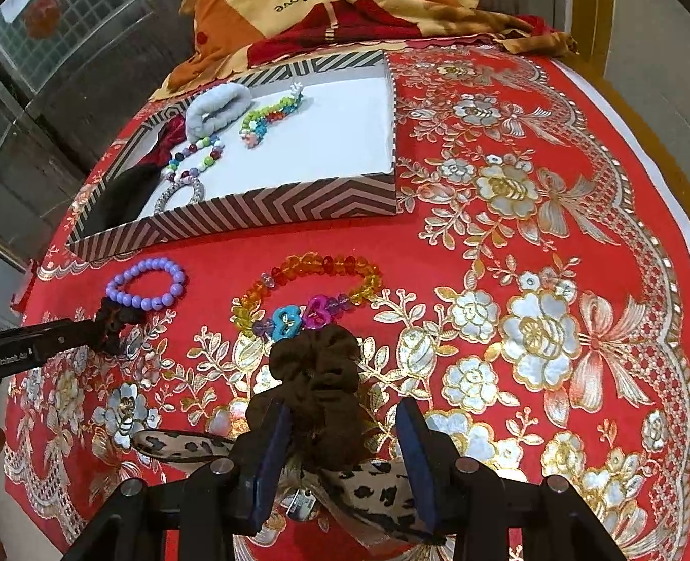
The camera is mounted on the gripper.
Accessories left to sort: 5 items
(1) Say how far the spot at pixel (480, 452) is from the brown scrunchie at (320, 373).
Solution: ~3.4 inches
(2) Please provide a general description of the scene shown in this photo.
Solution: A table covered with a red cloth with gold and white floral patterns holds beaded bracelets, brown scrunchies and a leopard-print bow. A shallow box with striped sides contains more accessories, and an orange and red cloth lies behind it. Dark gripper jaws are visible at the bottom of the view.
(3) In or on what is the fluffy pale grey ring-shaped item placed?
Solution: In the striped box
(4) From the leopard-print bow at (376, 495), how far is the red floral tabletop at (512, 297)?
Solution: ~4.8 inches
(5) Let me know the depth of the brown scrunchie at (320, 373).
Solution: ~5.3 inches
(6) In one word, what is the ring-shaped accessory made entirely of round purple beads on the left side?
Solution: Bracelet
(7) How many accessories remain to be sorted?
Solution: There are 5 items left to sort.
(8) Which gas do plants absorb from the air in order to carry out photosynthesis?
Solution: Plants absorb carbon dioxide for photosynthesis.
